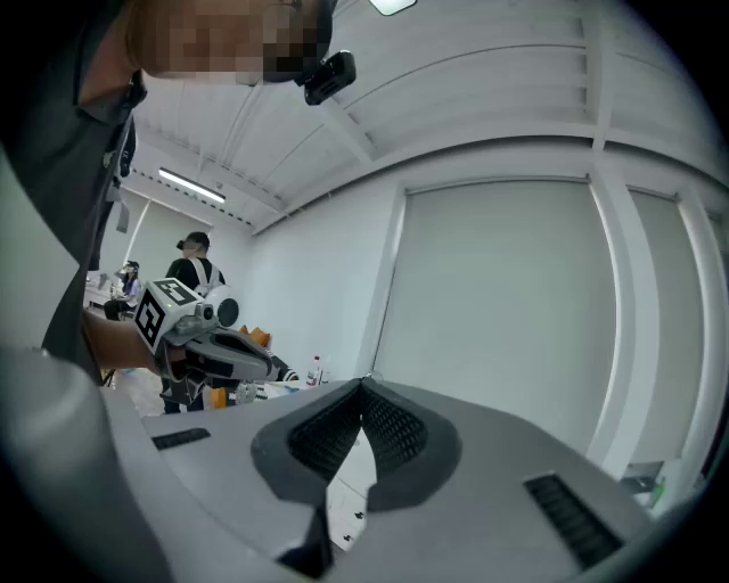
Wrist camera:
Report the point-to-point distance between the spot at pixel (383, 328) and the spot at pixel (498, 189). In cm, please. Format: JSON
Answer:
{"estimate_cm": 146}
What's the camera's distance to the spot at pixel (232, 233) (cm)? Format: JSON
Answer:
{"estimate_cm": 341}
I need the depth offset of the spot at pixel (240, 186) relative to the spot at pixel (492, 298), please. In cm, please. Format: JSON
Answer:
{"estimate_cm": 111}
